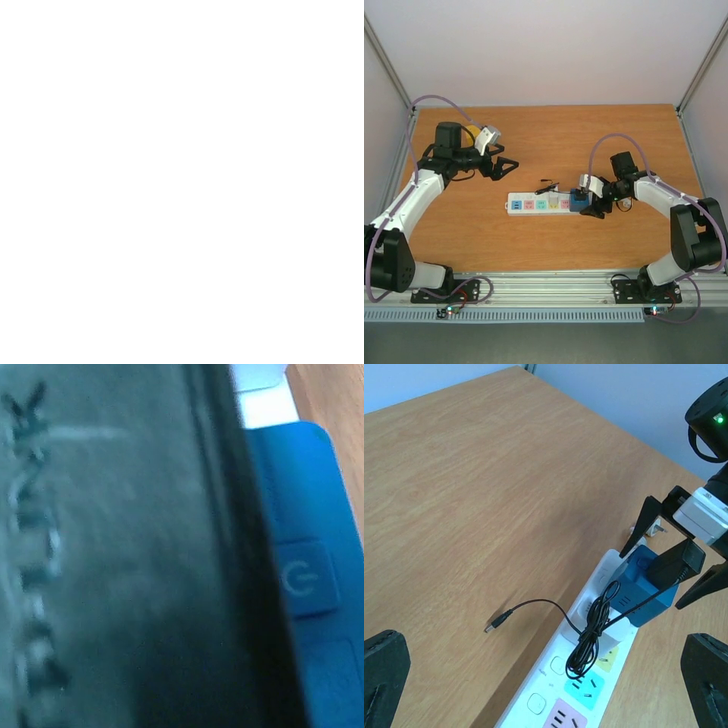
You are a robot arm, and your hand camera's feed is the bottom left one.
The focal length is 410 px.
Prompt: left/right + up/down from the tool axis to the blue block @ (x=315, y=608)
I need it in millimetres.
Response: 22 mm to the right, 28 mm up.

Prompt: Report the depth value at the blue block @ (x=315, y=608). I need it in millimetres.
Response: 67 mm.

